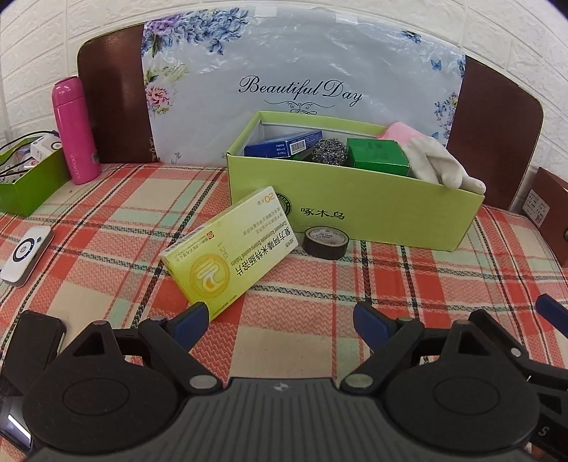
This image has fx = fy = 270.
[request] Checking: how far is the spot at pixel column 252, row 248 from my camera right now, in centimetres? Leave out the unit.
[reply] 22.6
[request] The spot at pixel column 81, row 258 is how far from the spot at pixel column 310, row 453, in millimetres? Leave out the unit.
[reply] 308
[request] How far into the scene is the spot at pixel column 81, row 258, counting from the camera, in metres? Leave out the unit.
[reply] 0.238
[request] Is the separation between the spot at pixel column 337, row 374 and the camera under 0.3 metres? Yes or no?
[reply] yes
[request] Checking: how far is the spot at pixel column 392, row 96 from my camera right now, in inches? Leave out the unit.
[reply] 12.0
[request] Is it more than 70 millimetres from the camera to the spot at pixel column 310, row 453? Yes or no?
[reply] no
